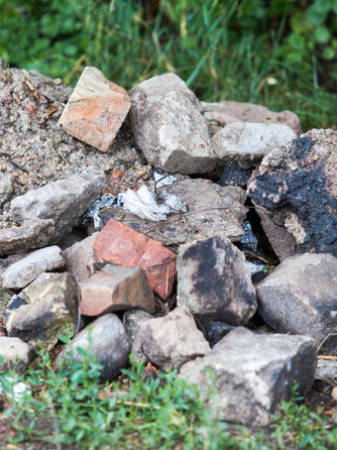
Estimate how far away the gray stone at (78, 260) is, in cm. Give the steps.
Edge pixels: (97, 232), (79, 282)
Actual size ≈ 24.3 cm
Apparent size = √((97 − 79)² + (282 − 232)²) = 53 px
Focal length ≈ 650 px
Depth = focal length × actual size ÷ apparent size = 650 × 24.3 ÷ 53 = 298.0 cm
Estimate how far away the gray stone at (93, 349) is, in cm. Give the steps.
Edge pixels: (114, 313), (61, 368)
Actual size ≈ 29.0 cm
Apparent size = √((114 − 61)² + (368 − 313)²) = 76 px
Depth = focal length × actual size ÷ apparent size = 650 × 29.0 ÷ 76 = 248.0 cm
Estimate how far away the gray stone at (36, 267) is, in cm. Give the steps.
Edge pixels: (1, 284), (61, 252)
Actual size ≈ 30.1 cm
Apparent size = √((61 − 1)² + (284 − 252)²) = 68 px
Depth = focal length × actual size ÷ apparent size = 650 × 30.1 ÷ 68 = 287.7 cm
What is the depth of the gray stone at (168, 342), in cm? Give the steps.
Edge pixels: (143, 354), (198, 326)
Actual size ≈ 23.5 cm
Apparent size = √((198 − 143)² + (354 − 326)²) = 62 px
Depth = focal length × actual size ÷ apparent size = 650 × 23.5 ÷ 62 = 246.4 cm
